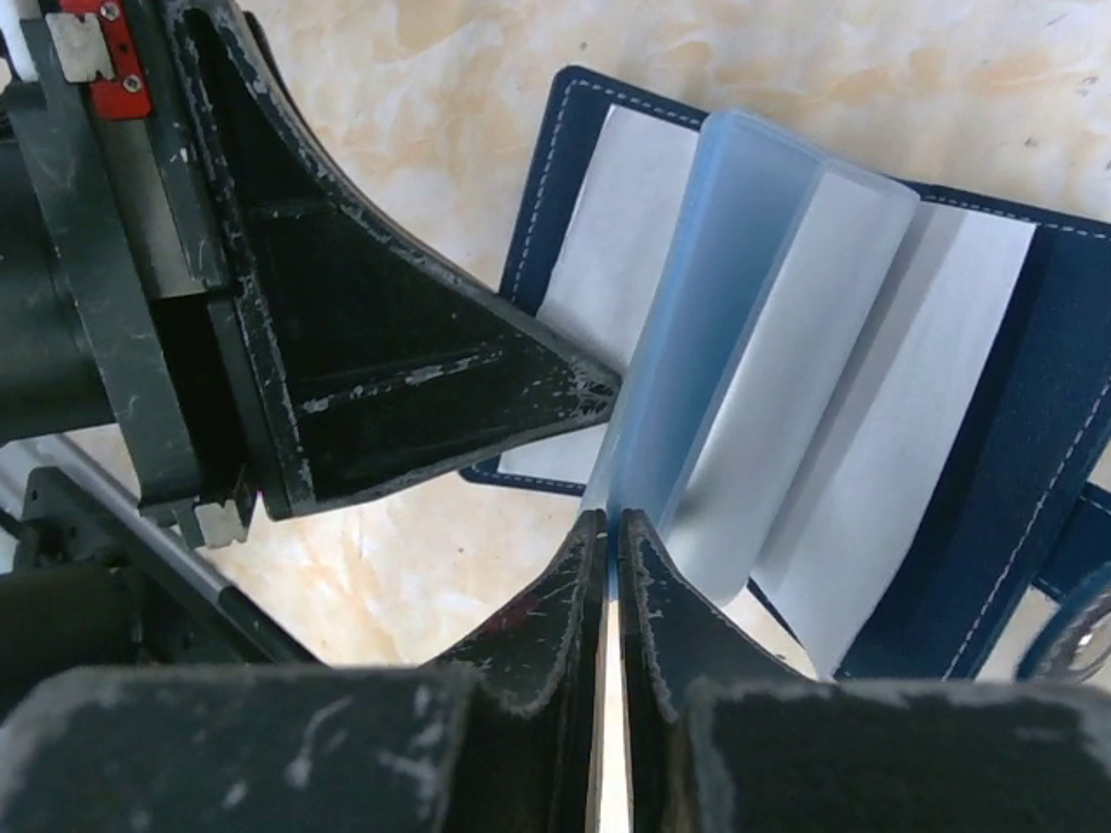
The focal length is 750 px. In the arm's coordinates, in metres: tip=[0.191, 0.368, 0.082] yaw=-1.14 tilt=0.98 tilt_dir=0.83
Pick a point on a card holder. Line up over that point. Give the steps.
Card holder: at (1026, 528)
Going straight down, the gripper lands at: (741, 497)
Offset right in the picture ≈ 0.072 m
Offset up in the picture ≈ 0.000 m
Picture right, in the arm's axes = (cos(yaw), sin(yaw)) = (cos(-1.14), sin(-1.14)) = (0.418, -0.909)
Picture up, in the arm's axes = (-sin(yaw), cos(yaw)) = (0.909, 0.418)
Move = offset right · picture right + offset up · picture up = 0.072 · (0.418, -0.909) + 0.000 · (0.909, 0.418) = (0.030, -0.065) m
New position = tip + move = (0.191, 0.368) + (0.030, -0.065) = (0.221, 0.303) m
Length of the move = √(0.030² + (-0.065)²) = 0.072 m
Lined up before the move (within 0.02 m)? 0.072 ≥ 0.02, so no
